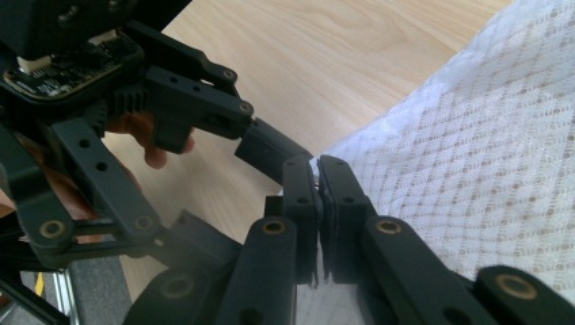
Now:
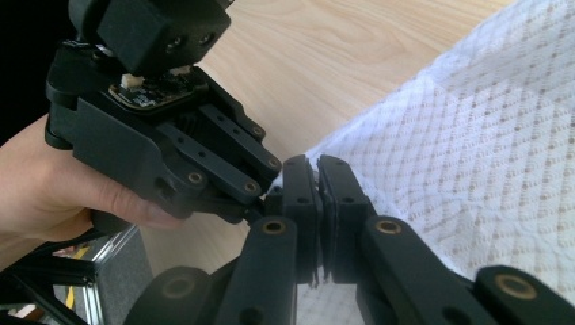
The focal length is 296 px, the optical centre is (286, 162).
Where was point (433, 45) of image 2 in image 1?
[437, 35]
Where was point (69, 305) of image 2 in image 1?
[39, 291]
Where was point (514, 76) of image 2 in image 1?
[533, 75]
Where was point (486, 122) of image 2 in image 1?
[496, 125]
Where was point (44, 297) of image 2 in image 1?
[10, 284]
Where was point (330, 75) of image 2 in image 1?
[323, 62]
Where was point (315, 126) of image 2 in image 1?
[306, 119]
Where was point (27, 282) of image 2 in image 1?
out of view
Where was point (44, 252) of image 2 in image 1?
[8, 237]
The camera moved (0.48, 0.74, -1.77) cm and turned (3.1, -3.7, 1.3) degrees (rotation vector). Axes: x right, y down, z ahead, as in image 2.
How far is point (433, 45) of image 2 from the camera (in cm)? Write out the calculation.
Match in image 1: (437, 35)
Lens distortion: small
With the camera's turn undone = (437, 35) rotated by (-3.1, 3.7, -1.3) degrees = (455, 46)
Parallax in x = 455 - 433 = 22 px
Pixels from centre = 455 - 286 = 169 px
Depth = (focal length × move right - pixels from centre × move ahead) / parallax = (296 × 0.48 - 169 × (-1.77)) / 22 = (142.08 - (-299.13)) / 22 = 441.21 / 22 = 20.1 cm
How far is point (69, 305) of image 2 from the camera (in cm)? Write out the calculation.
Match in image 1: (39, 291)
Lens distortion: small
With the camera's turn undone = (39, 291) rotated by (-3.1, 3.7, -1.3) degrees = (67, 309)
Parallax in y = 309 - 305 = 4 px, too small to triangulate
Depth ≈ 124.5 cm
